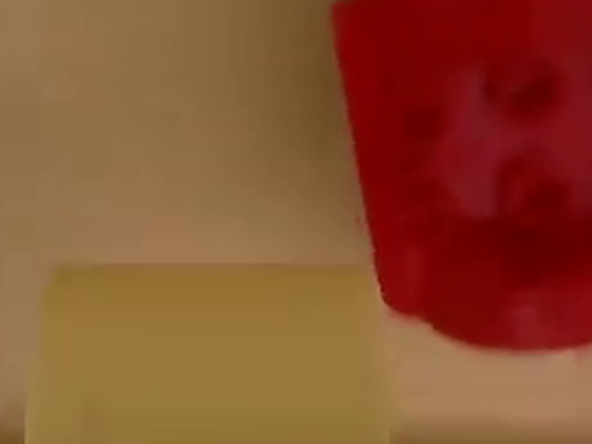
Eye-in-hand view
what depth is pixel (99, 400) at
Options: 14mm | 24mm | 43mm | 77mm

77mm

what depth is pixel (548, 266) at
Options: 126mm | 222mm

126mm

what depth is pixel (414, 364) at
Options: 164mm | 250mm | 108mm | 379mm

164mm

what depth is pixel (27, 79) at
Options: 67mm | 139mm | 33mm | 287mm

139mm

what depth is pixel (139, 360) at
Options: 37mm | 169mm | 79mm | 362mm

79mm

